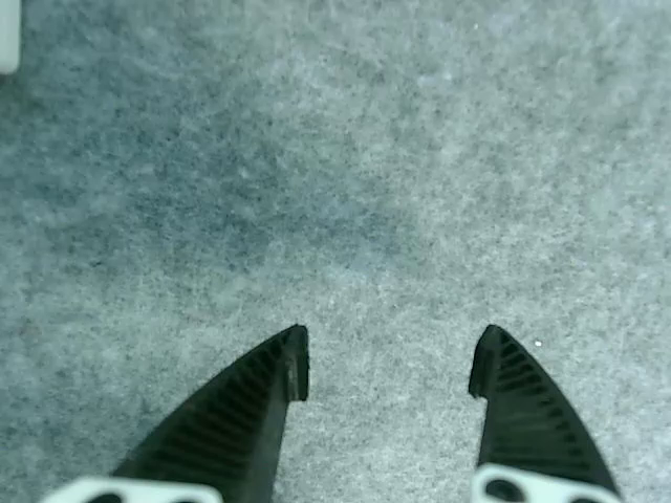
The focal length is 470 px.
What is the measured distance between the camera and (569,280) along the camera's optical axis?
15.4 cm

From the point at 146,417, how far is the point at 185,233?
0.063 metres

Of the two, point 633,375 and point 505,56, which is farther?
point 633,375

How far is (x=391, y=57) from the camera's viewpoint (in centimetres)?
13.7

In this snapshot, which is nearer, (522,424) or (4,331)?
(522,424)

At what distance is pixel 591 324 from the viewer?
0.158m

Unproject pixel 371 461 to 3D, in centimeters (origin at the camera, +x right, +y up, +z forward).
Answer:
(0.9, -7.2, 16.2)

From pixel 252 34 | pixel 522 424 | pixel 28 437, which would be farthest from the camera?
pixel 28 437

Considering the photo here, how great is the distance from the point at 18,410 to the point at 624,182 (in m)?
0.206

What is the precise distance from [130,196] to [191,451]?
3.37 inches

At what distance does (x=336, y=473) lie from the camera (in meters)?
0.162

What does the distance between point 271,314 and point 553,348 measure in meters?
0.094

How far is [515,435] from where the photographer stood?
0.285 feet

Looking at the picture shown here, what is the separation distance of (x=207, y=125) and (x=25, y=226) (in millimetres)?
62

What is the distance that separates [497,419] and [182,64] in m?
0.122

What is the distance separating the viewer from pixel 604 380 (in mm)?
163

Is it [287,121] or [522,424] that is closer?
[522,424]

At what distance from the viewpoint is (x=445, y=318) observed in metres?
0.155

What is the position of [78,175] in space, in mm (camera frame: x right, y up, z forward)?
(-79, 22, 139)

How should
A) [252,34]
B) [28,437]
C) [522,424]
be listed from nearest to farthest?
[522,424] < [252,34] < [28,437]

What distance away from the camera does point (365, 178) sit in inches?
5.64

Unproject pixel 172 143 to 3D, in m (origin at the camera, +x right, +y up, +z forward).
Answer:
(-0.051, 0.032, 0.138)

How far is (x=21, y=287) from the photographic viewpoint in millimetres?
144
